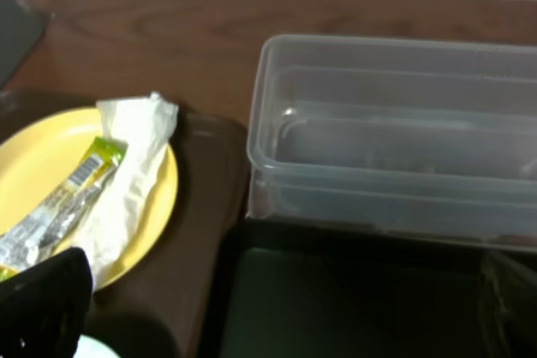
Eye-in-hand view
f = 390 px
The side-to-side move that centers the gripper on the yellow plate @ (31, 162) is 0.24 meters to the left.
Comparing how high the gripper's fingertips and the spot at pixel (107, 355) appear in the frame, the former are higher.
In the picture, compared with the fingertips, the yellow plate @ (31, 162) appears higher.
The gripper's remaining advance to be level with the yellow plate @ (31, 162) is 0.25 meters.
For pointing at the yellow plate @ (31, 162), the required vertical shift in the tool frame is down.
